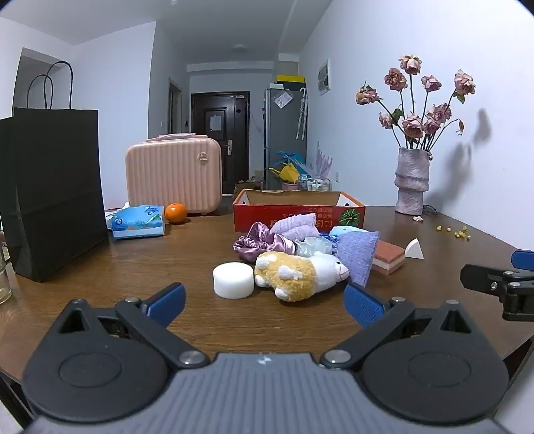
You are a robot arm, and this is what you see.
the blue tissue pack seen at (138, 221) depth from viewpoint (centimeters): 55.2
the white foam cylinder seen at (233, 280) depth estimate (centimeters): 34.1
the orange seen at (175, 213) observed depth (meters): 0.675
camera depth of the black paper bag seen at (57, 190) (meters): 0.374
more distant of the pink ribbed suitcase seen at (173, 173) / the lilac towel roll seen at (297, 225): pink ribbed suitcase
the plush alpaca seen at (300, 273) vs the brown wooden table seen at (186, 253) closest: plush alpaca
